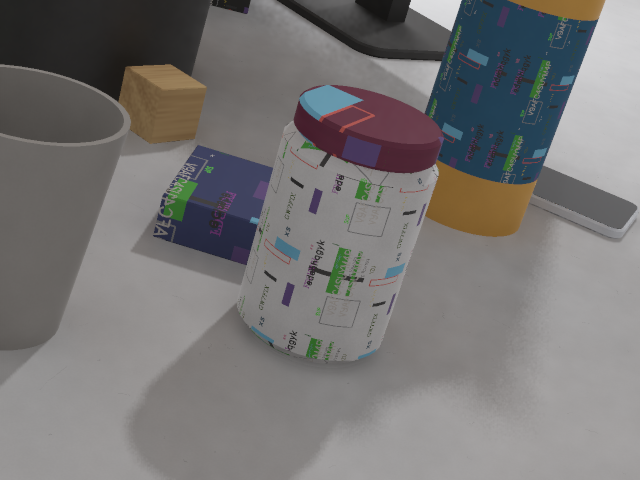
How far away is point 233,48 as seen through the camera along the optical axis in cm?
101.6

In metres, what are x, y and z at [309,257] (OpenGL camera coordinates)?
(-0.005, -0.008, -0.557)

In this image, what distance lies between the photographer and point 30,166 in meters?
0.473

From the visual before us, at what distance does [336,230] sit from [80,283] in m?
0.139

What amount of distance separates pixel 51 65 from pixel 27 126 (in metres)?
0.259

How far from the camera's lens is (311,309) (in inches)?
22.32

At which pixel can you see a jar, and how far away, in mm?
(339,223), 547 mm

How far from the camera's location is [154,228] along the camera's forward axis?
671 millimetres

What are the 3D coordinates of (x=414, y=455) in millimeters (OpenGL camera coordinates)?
(43, -99, -537)

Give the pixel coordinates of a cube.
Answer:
(162,102)

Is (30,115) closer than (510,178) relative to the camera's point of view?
Yes

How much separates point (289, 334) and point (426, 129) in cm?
12.0

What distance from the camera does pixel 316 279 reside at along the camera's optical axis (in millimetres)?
560

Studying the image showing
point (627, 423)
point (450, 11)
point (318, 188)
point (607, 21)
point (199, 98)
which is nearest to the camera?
point (318, 188)

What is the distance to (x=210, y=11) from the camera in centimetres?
110.0

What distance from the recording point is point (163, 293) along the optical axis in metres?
0.607

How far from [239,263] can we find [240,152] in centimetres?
16.5

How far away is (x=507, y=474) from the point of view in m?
0.544

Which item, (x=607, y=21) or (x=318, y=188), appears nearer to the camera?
(x=318, y=188)
